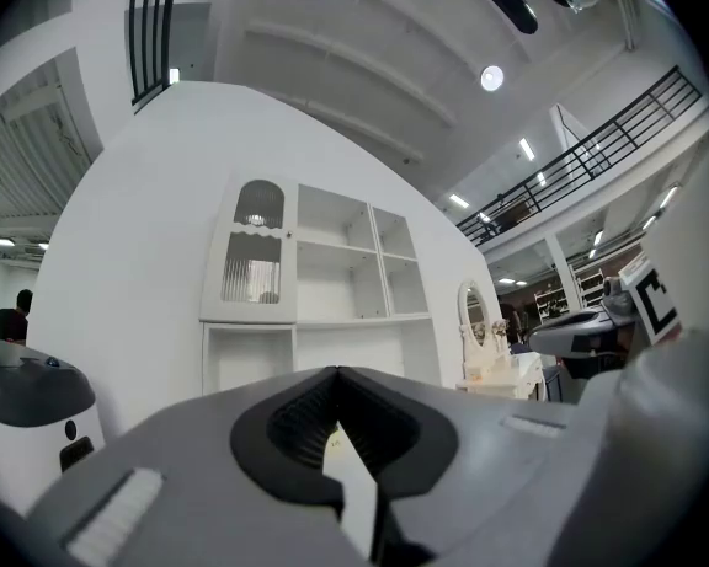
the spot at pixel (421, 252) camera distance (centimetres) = 150.2
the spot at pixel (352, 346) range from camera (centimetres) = 91.9
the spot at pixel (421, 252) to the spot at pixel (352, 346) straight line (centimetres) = 99.7
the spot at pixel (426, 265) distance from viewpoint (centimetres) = 148.1
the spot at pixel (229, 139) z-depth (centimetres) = 90.7
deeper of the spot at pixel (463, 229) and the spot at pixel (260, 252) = spot at pixel (463, 229)
